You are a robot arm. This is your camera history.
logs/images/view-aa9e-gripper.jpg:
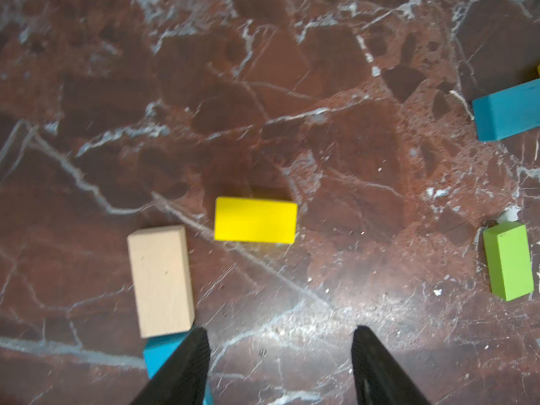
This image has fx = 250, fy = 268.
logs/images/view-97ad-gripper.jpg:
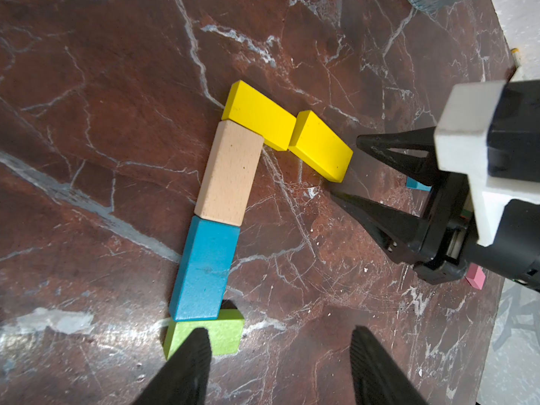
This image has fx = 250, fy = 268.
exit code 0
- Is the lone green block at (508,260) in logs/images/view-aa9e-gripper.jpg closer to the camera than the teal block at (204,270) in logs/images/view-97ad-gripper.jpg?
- nope
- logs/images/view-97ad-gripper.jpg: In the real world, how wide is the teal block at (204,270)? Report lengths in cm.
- 3.2 centimetres
